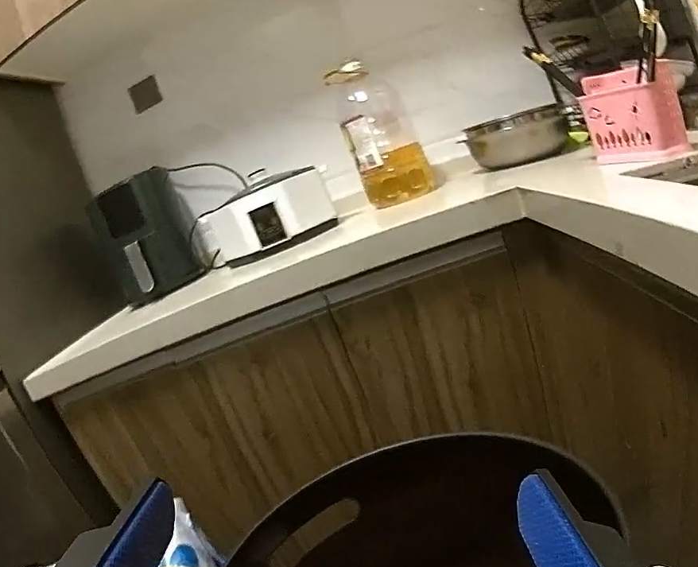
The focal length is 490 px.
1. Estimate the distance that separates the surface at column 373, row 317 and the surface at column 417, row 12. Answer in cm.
Roughly 88.2 cm in a straight line.
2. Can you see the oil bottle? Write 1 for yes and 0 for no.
1
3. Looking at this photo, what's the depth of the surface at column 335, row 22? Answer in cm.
About 115.7 cm.
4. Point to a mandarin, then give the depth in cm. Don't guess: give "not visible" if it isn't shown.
not visible
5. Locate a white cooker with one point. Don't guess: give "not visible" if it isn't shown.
column 273, row 217
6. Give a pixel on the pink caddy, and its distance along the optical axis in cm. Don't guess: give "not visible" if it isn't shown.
column 638, row 118, 55.7 cm
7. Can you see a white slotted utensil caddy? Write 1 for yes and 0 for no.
0
